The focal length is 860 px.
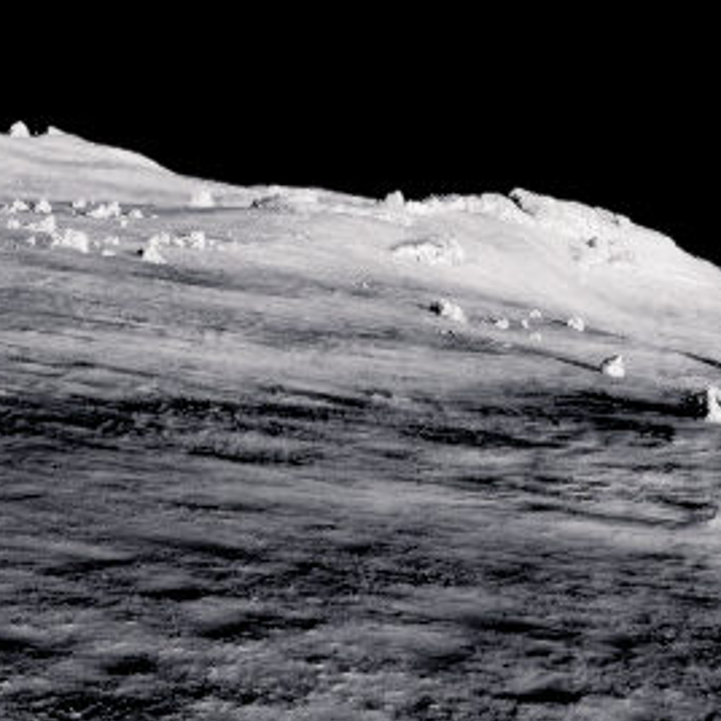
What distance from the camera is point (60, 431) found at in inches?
670

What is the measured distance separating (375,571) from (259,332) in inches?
1174

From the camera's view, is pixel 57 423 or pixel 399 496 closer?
pixel 399 496

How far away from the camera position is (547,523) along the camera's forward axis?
16505 mm

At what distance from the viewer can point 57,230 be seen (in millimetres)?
83234

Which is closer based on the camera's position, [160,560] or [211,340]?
[160,560]

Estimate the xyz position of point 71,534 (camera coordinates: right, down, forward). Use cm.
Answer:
(-353, 221, 1075)

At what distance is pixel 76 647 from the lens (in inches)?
292

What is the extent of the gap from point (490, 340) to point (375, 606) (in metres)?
52.5

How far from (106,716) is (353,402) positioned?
21861 millimetres

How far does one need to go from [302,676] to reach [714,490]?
17509mm

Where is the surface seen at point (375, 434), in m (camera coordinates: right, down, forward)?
(0.45, 2.12, 23.13)

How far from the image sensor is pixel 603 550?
1497cm

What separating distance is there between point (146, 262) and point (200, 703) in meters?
66.3

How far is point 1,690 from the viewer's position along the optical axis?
21.0 feet

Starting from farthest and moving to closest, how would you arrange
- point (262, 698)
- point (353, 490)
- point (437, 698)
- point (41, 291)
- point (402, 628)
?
point (41, 291), point (353, 490), point (402, 628), point (437, 698), point (262, 698)

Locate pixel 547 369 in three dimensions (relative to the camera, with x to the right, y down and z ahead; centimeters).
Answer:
(1034, 77, 4696)

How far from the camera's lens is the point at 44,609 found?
817 cm

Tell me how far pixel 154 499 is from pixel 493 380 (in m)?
29.1

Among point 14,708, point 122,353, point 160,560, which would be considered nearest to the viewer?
point 14,708

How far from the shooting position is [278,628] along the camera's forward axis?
28.3 ft

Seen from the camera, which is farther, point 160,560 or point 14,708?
point 160,560

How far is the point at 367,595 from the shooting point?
401 inches
